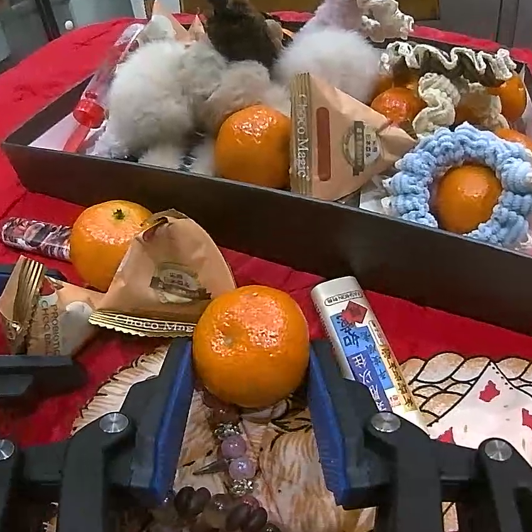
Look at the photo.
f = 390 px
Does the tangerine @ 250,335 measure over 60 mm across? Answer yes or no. no
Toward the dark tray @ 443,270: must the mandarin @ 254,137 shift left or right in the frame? right
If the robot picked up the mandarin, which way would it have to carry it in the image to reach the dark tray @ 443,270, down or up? down
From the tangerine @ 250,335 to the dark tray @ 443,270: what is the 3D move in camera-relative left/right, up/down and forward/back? right 67 mm, up 17 mm, forward 17 mm
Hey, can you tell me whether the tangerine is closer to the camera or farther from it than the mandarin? closer
